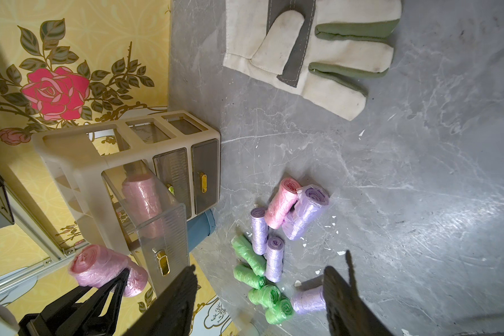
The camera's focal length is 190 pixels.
the cream organizer at column 123, row 224 L/R of the gripper - Left.
fingertips → the lilac roll at column 313, row 203 - 7.8in.
fingers to the cream organizer at column 123, row 224 forward along the approach axis - 8.1in.
gap fingertips the gold handle at column 203, row 175 - 14.0in.
